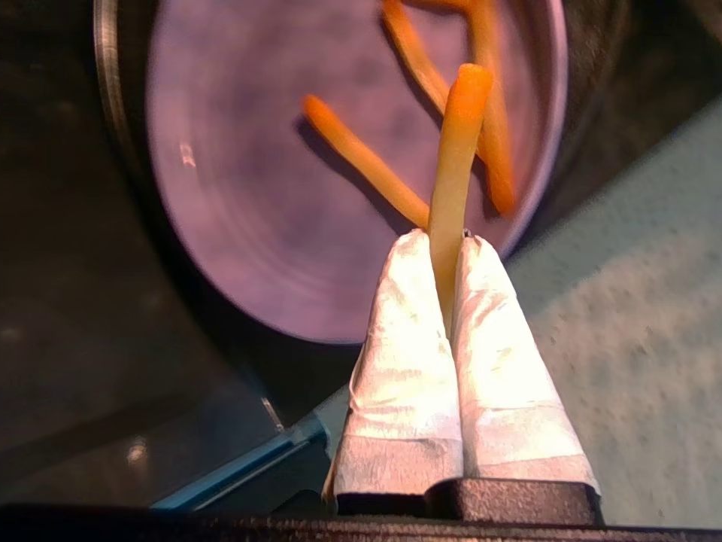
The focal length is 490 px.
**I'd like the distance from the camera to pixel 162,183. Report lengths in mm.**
229 mm

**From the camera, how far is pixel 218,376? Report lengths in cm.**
26.3 cm

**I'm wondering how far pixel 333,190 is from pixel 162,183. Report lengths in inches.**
3.1 in

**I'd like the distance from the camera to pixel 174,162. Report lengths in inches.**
9.2 in

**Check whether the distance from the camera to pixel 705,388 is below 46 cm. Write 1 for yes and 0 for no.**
1

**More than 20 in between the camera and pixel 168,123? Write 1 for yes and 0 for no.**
0

